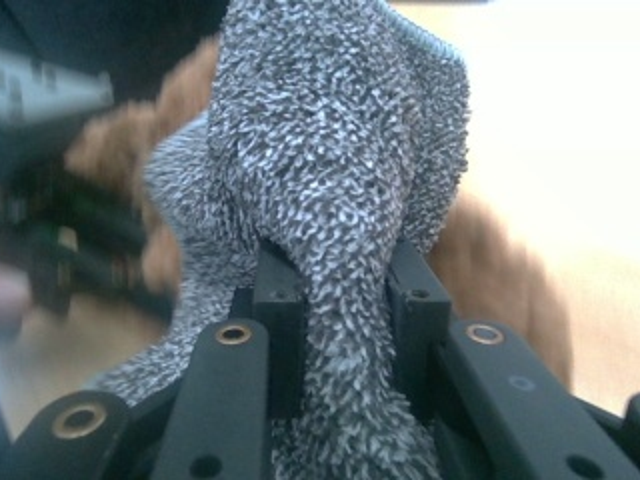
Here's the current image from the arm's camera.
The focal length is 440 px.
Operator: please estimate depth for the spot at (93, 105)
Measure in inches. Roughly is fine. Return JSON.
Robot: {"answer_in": 8}
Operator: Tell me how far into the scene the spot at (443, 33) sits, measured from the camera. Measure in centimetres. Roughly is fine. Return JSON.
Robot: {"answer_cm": 48}
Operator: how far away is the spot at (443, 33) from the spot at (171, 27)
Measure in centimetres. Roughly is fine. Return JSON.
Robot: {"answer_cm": 92}
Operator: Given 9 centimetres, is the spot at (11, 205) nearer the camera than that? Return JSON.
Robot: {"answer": false}
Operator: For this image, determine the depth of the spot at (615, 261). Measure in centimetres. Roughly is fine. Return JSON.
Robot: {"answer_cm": 23}
